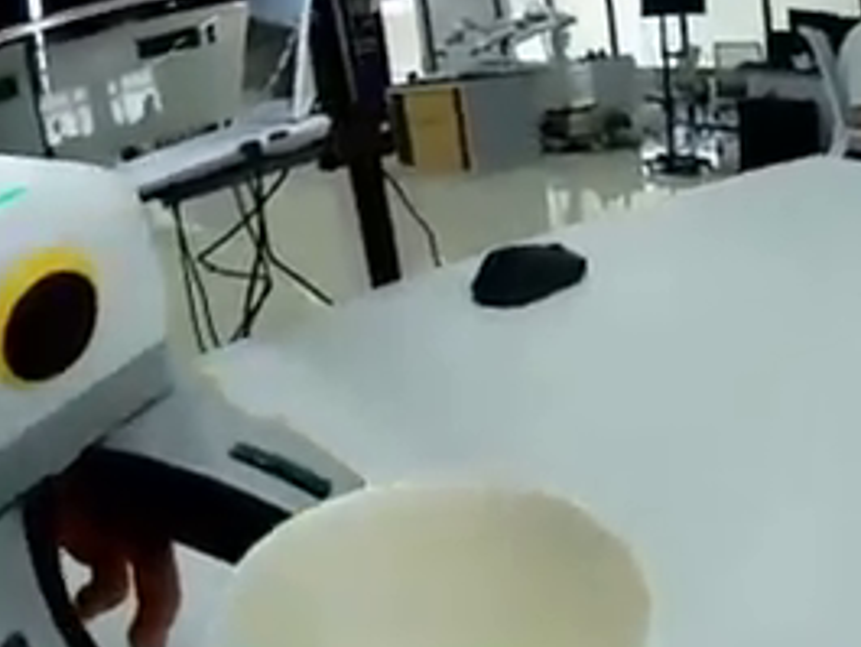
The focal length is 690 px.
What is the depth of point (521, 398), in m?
0.397
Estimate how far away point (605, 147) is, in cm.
513.9
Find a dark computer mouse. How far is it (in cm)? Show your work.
Position in the image: (518, 271)
Edges: (475, 276), (583, 276)
Span in pixels = 583 - 475 = 108 px
True span ≈ 8.8 cm
Distance from the camera = focal length · true span / span in pixels = 690 · 8.8 / 108 = 56.2 cm
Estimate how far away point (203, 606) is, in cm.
27.8
